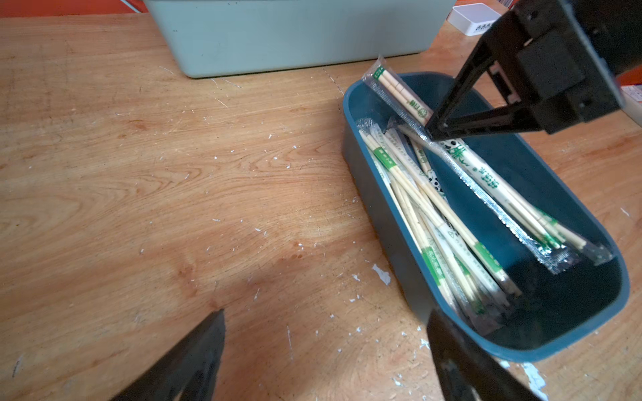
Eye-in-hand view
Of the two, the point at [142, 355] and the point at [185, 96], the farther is the point at [185, 96].
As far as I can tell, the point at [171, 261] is 19 cm from the camera.
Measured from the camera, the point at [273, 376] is 16 cm away.
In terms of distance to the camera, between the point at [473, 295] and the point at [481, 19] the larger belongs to the point at [481, 19].
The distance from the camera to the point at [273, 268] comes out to 19 cm.
